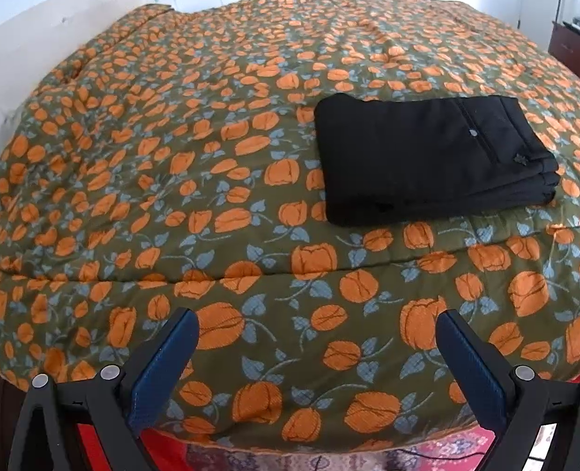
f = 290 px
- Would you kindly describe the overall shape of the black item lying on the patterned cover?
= Roughly rectangular
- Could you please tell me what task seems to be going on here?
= Folding clothes
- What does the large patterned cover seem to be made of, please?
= It seems to be made of fabric.
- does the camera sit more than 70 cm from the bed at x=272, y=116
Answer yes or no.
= no
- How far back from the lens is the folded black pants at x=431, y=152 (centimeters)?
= 32.1
